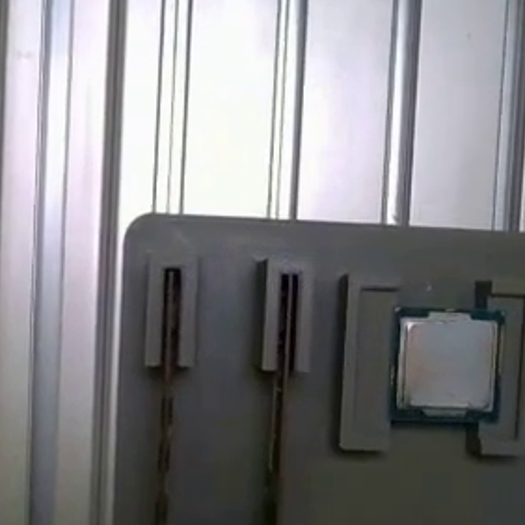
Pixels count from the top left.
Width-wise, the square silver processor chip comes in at 33 millimeters.
